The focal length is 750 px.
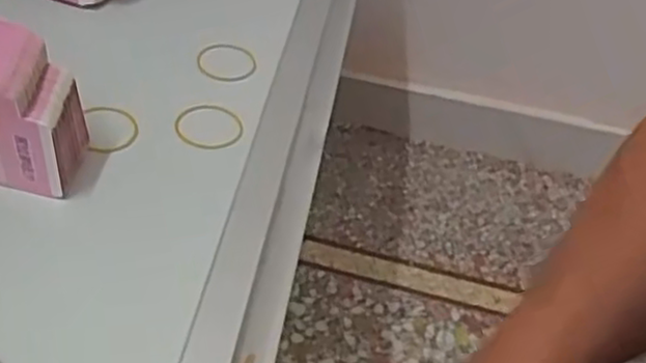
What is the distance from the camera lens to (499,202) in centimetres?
154.1

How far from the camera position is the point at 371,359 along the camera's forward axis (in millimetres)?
1206

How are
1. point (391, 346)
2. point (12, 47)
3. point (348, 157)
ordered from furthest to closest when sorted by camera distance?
point (348, 157) → point (391, 346) → point (12, 47)

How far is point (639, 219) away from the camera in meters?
0.39

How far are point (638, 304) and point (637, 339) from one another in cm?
1.6

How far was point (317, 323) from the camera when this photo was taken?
1240 millimetres

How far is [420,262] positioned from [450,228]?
0.12 meters

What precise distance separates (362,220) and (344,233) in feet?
0.18

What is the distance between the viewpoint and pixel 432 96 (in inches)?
64.48

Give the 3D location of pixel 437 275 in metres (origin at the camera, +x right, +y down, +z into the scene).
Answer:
(0.195, 0.162, 1.372)

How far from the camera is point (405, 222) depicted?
1459mm

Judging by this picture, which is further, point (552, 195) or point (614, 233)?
point (552, 195)

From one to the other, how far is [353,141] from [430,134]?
0.17m

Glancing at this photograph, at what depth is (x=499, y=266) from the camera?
1.42 meters

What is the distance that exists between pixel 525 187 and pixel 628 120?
24.7 centimetres

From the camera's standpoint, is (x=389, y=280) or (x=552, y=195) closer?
(x=389, y=280)

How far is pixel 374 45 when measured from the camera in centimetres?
168.4

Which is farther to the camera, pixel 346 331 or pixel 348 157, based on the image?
pixel 348 157

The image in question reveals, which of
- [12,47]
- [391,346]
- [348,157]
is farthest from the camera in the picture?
[348,157]

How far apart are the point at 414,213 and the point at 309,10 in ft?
2.94

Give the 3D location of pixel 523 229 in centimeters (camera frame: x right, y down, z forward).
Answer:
(37.3, 8.8, 150.0)

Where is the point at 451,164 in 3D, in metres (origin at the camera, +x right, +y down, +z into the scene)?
(0.268, -0.038, 1.646)

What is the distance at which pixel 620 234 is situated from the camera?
390mm
